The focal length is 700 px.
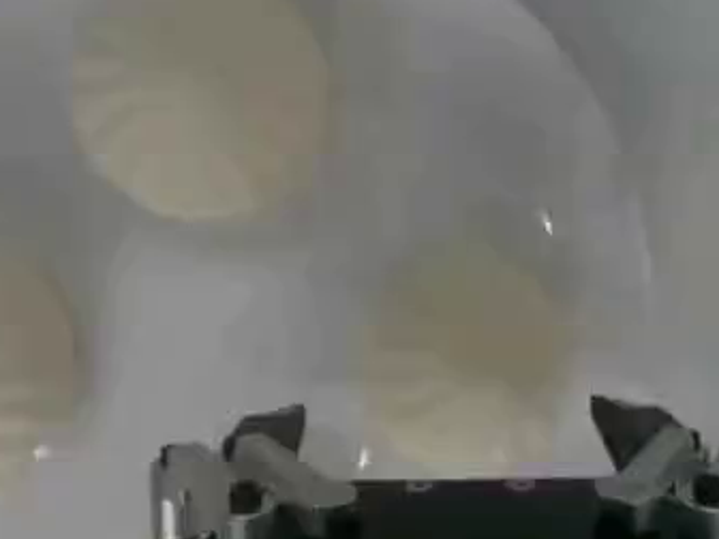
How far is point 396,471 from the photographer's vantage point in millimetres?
254

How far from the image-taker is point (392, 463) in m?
0.25

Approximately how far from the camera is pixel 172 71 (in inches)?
8.98

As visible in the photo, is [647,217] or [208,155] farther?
[647,217]

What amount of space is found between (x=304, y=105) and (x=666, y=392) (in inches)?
7.16

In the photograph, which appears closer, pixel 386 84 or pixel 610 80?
pixel 386 84

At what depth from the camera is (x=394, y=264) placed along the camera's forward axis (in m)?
0.25

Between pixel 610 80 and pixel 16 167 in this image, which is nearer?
pixel 16 167

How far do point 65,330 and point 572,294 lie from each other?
0.571 ft

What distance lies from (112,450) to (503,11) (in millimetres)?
195

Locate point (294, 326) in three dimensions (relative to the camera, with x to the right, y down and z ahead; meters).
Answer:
(-0.022, 0.019, 0.245)

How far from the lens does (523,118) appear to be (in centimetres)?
24.1

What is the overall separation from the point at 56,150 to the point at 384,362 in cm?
12.8

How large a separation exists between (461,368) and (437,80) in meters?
0.10

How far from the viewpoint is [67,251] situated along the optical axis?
229mm

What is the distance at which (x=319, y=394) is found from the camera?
9.75 inches

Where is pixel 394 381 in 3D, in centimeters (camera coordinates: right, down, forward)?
(1.3, 4.0, 25.2)

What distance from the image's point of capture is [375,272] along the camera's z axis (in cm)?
24.8

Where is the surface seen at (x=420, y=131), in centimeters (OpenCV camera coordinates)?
(2.2, -4.8, 24.3)

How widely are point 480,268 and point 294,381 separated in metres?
0.08

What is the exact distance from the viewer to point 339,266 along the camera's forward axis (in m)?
0.24
